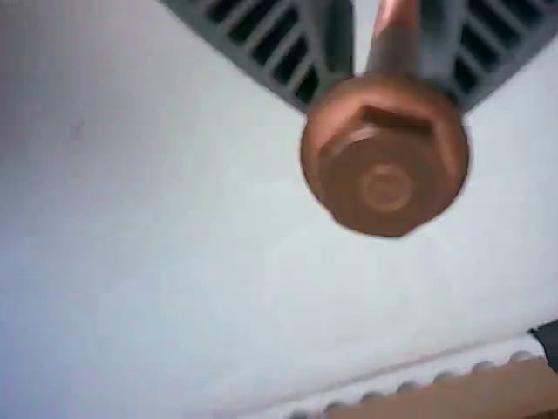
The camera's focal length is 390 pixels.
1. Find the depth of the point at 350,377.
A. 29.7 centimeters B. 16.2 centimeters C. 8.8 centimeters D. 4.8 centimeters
A
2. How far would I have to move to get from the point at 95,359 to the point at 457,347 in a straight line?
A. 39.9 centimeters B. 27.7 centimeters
B
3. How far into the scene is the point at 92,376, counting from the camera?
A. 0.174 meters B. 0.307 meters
B
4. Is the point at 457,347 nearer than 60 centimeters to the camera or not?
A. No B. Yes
B
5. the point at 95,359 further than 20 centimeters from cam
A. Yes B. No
A
